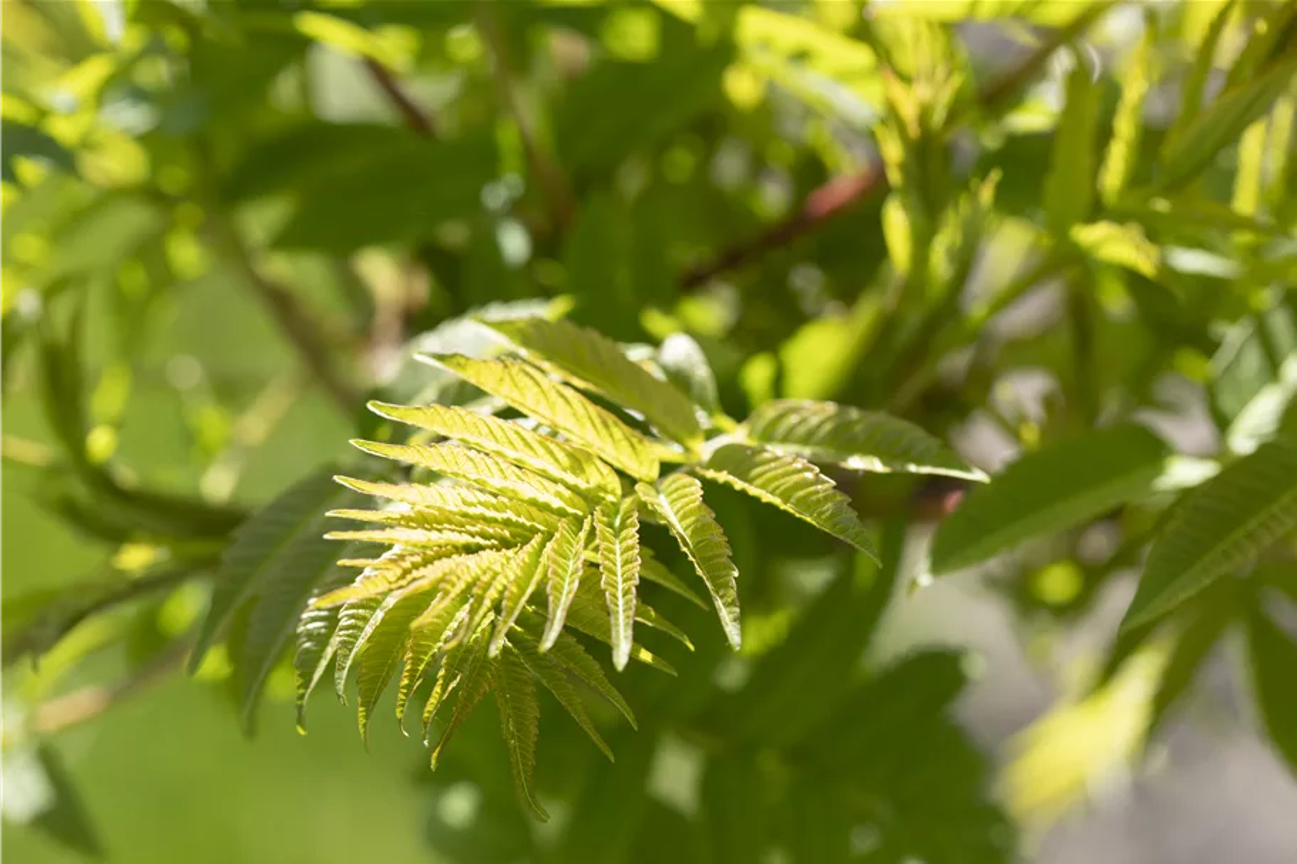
Question: The green leaflet @ [511, 444] — how long is it? Reply in plain English.
Answer: In real life, the green leaflet @ [511, 444] is about 1.8 inches long.

Question: Compute the depth of the thin twig @ [795, 224] in camera coordinates. Reply in plain English.
Answer: The estimated depth of the thin twig @ [795, 224] from the camera is 17.9 inches.

Question: The green leaflet @ [511, 444] to the thin twig @ [795, 224], how far? Reply in plain English.
Answer: The actual distance between the green leaflet @ [511, 444] and the thin twig @ [795, 224] is close to 7.6 inches.

